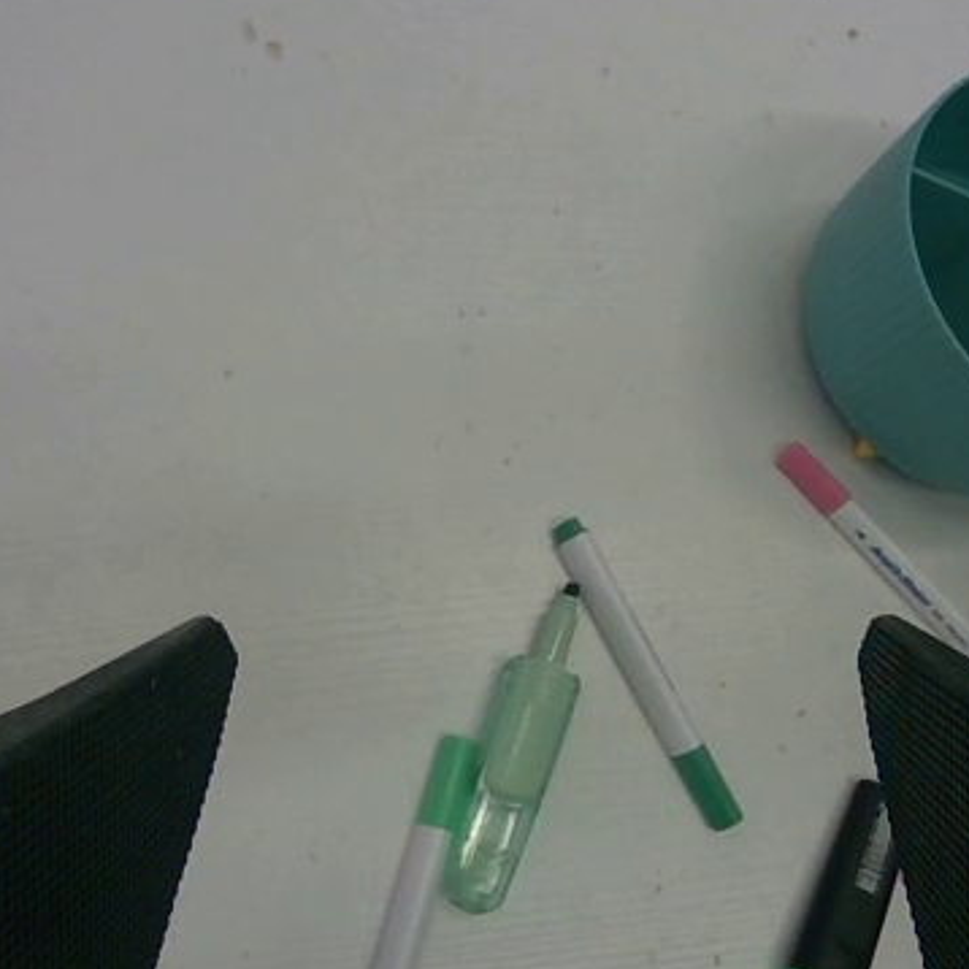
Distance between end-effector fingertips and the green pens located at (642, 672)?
23.2 cm.
